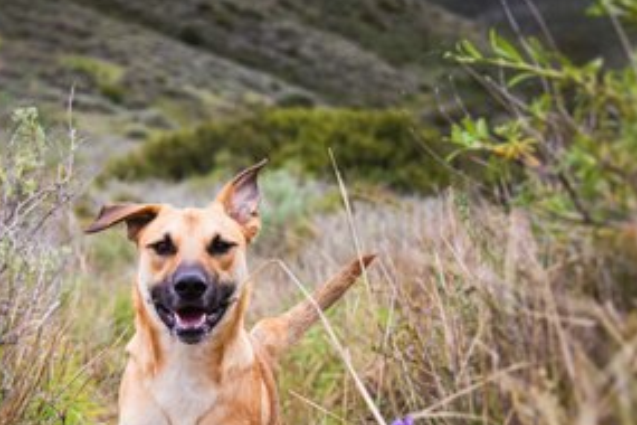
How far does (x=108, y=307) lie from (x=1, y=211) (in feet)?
11.0

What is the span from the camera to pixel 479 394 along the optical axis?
3389 mm

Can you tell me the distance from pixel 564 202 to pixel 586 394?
80 cm

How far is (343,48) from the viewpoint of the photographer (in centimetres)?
4941

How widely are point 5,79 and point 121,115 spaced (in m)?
5.39

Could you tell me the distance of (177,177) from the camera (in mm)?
18304

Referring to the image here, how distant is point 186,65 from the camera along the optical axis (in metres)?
40.4

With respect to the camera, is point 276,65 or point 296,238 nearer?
point 296,238

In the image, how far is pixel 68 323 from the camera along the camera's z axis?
16.6 ft

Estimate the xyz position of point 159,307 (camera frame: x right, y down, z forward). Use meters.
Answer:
(-0.66, 0.39, 4.51)

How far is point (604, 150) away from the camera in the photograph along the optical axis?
2.81 meters

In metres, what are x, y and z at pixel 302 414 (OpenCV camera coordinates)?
(-0.10, 1.25, 6.74)

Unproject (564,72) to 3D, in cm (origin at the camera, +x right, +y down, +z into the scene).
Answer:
(64, -36, 299)

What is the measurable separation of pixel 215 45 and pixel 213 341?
4307cm

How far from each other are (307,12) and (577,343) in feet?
176

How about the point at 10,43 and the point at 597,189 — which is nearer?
the point at 597,189

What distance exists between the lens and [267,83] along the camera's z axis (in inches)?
1600

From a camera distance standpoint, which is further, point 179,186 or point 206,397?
point 179,186

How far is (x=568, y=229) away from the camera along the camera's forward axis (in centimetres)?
311

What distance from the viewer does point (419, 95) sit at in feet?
112

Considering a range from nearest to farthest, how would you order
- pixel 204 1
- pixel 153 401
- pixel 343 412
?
pixel 153 401
pixel 343 412
pixel 204 1

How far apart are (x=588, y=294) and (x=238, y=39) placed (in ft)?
150

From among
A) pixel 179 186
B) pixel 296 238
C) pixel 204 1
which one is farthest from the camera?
pixel 204 1
